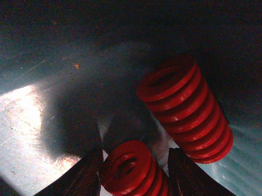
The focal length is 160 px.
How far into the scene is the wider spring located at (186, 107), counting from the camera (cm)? 6.6 cm
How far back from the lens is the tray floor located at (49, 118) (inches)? 3.2 in
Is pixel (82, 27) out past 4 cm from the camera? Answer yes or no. yes
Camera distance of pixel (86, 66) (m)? 0.077 m
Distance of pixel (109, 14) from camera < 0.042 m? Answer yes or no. no
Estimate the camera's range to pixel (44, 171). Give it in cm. 8.9 cm
